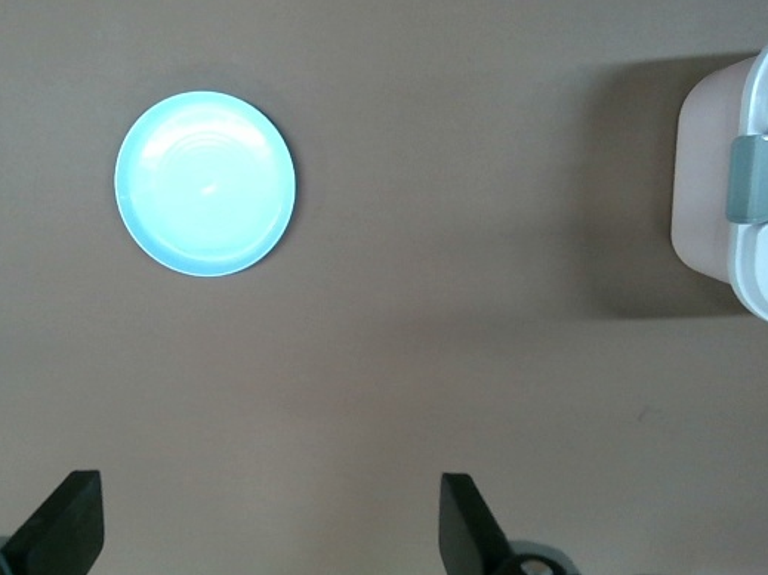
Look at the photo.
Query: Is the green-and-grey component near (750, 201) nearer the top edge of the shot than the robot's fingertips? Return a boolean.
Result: true
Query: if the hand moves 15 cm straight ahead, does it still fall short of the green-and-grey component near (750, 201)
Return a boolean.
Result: true
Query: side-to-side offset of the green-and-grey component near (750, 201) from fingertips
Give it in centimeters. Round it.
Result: 34 cm right
